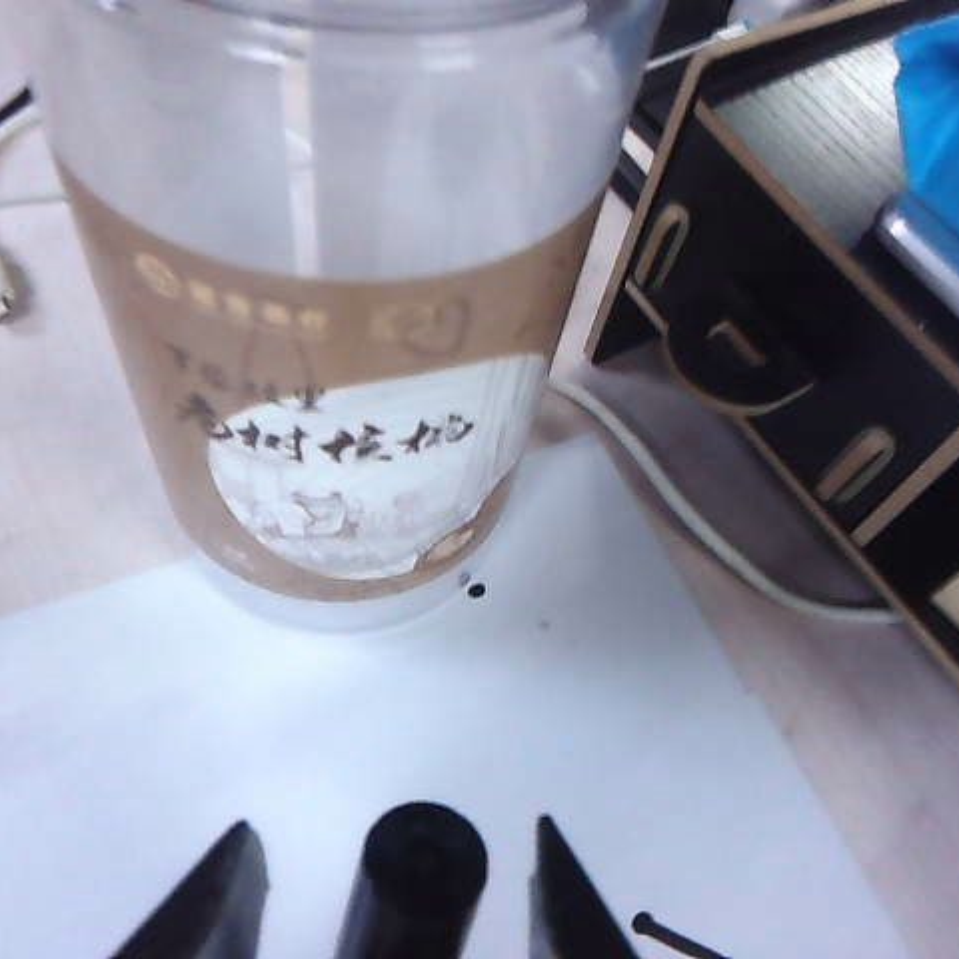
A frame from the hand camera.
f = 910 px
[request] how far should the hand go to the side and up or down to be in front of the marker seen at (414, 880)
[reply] 0.0 centimeters right, 1.1 centimeters down.
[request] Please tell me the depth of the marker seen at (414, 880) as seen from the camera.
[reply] 10.3 centimeters.
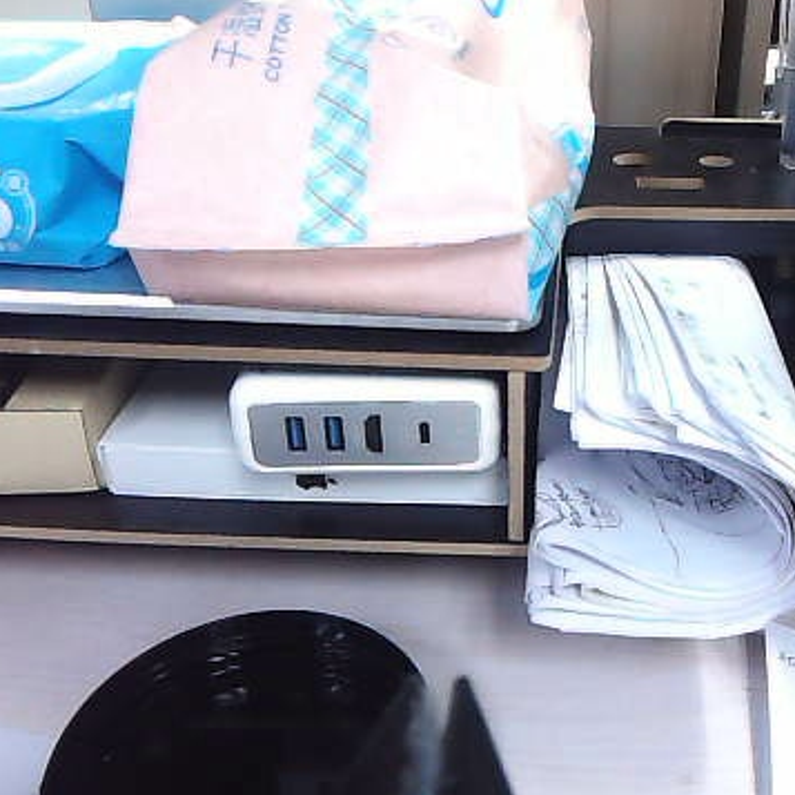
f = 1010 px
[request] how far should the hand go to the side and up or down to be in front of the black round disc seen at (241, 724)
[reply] 8.2 centimeters left, 18.2 centimeters down.
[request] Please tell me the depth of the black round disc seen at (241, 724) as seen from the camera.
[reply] 30.0 centimeters.
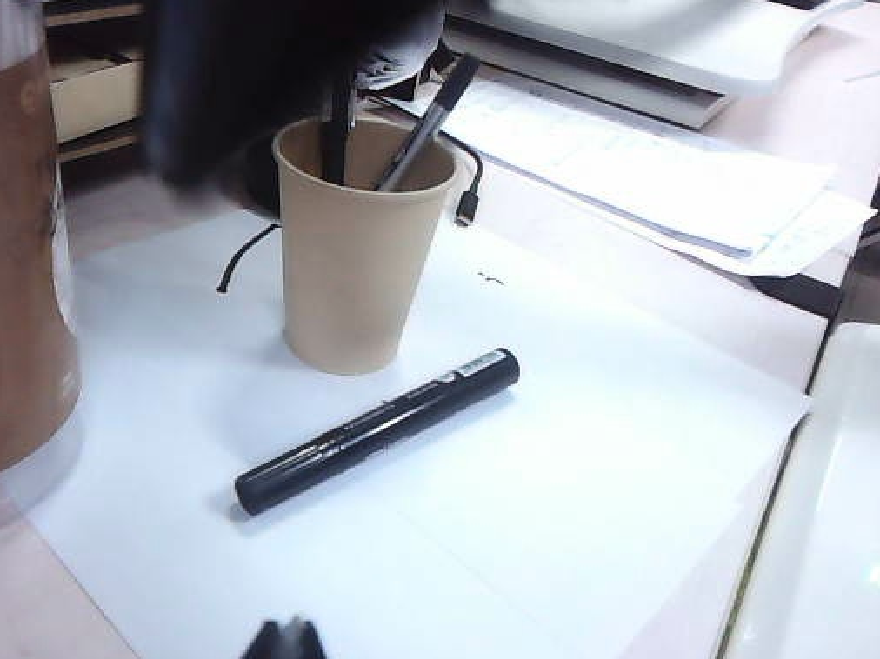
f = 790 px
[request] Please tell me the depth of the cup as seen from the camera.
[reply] 30.0 centimeters.
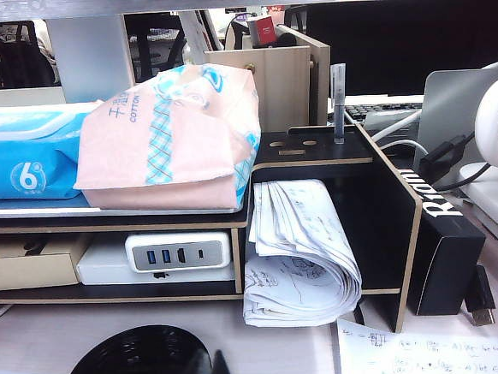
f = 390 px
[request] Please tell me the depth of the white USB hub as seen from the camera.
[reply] 29.8 centimeters.
